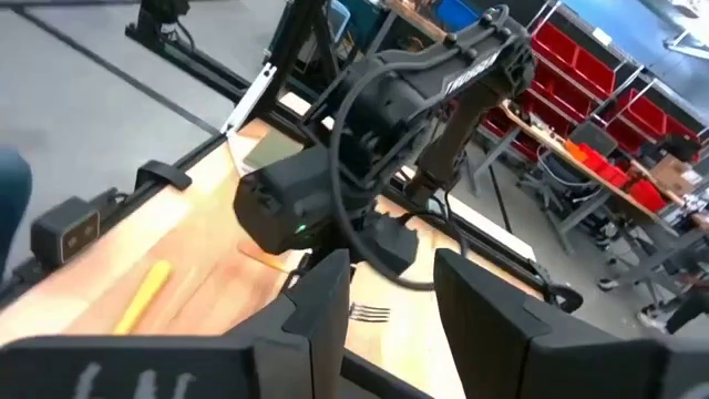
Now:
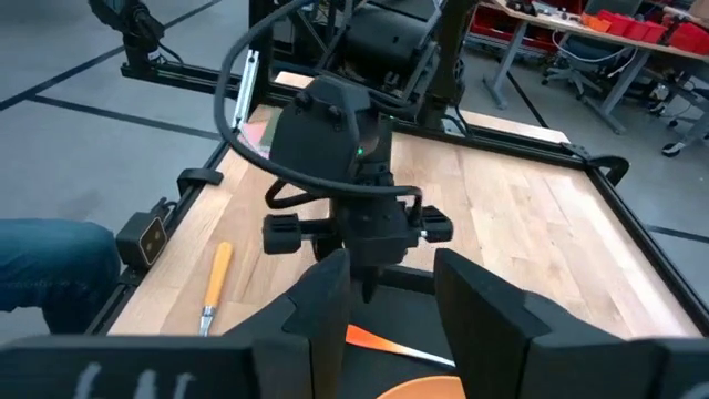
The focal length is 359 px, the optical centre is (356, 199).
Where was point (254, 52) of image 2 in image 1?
[272, 67]
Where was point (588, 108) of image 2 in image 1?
[548, 221]
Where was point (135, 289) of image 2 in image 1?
[31, 287]
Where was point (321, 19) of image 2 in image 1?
[341, 53]
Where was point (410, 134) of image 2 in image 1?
[395, 202]
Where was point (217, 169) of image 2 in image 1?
[188, 172]
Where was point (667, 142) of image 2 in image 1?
[604, 276]
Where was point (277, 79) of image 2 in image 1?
[283, 98]
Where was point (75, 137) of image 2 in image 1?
[47, 68]
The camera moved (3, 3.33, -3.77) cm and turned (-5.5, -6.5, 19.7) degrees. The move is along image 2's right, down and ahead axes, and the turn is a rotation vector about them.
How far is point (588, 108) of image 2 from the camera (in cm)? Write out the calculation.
In image 1: (548, 221)
Lens distortion: small
Corrected for the turn = (548, 221) rotated by (5.5, 6.5, -19.7) degrees = (595, 109)
Shift in x = 595 - 588 = 7 px, too small to triangulate
Depth ≈ 347.1 cm
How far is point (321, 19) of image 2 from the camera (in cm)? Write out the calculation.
In image 1: (341, 53)
Lens distortion: small
Corrected for the turn = (341, 53) rotated by (5.5, 6.5, -19.7) degrees = (325, 20)
Shift in x = 325 - 321 = 4 px, too small to triangulate
Depth ≈ 281.4 cm
